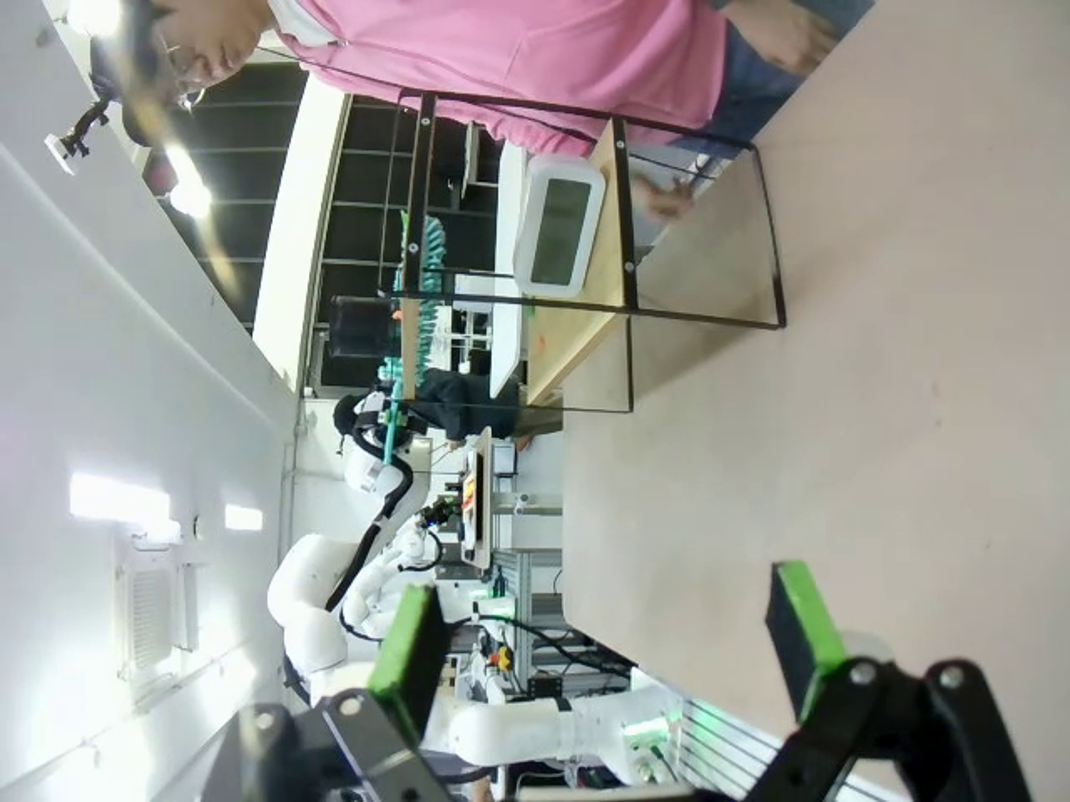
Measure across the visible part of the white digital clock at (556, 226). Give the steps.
Actual span ≈ 7.1 cm
Edges: (522, 221), (594, 232)
Span in pixels = √((594 - 522)² + (232 - 221)²) = 73 px
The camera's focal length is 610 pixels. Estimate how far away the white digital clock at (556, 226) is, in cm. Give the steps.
Depth = focal length × actual span / span in pixels = 610 × 7.1 / 73 = 59.3 cm
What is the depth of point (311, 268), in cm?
544.5
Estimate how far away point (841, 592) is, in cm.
42.1
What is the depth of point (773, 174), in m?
0.537
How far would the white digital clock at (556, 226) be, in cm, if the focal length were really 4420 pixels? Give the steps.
Depth = focal length × actual span / span in pixels = 4420 × 7.1 / 73 = 429.9 cm
